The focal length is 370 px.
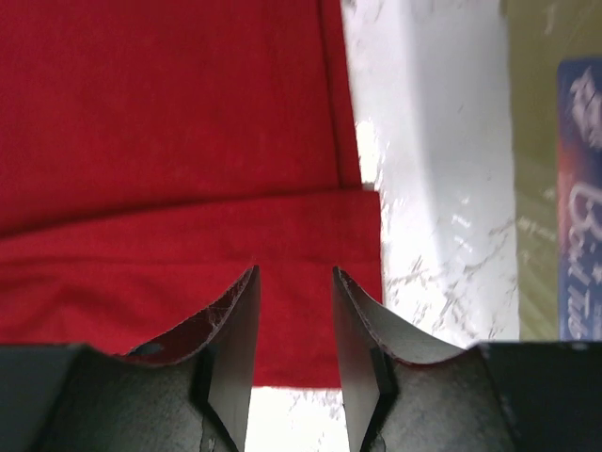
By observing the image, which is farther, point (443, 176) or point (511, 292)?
point (511, 292)

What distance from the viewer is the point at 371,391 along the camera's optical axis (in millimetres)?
70

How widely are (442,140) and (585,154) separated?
0.08 metres

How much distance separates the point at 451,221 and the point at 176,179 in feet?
0.47

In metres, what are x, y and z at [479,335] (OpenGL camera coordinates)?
(0.108, -0.065, -0.219)

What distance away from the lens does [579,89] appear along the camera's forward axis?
0.10 metres

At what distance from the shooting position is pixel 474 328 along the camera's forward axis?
21.7 centimetres

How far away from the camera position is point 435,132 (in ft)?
0.58

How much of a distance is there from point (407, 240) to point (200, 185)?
113 mm

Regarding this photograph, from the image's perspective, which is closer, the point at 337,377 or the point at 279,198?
the point at 279,198

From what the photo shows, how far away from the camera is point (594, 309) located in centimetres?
11.2

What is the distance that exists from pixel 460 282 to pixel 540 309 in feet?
0.17

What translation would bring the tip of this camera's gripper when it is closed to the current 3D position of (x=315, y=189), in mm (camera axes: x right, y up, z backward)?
(10, 40, -39)

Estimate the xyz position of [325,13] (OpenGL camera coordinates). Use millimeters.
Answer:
(12, 93, -159)

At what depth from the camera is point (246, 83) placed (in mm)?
170

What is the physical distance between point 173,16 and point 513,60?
0.15 m

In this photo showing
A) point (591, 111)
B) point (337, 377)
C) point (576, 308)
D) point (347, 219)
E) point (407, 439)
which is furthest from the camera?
point (337, 377)

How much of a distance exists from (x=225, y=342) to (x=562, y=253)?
0.12m

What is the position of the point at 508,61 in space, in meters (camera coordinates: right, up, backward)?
(0.094, 0.074, -0.164)

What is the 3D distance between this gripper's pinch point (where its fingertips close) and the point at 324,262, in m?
0.05

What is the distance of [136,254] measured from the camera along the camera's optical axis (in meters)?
0.20

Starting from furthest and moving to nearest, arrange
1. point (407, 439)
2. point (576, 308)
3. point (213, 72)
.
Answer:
1. point (213, 72)
2. point (576, 308)
3. point (407, 439)

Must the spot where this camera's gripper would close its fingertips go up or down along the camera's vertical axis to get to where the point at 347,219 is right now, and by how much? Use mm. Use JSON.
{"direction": "up", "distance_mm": 24}

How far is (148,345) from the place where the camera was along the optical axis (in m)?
0.08

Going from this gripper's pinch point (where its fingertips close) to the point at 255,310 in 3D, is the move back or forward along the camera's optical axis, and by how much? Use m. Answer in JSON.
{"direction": "back", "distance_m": 0.019}

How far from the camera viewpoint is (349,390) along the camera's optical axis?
10.0 cm

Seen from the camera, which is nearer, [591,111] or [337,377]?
[591,111]
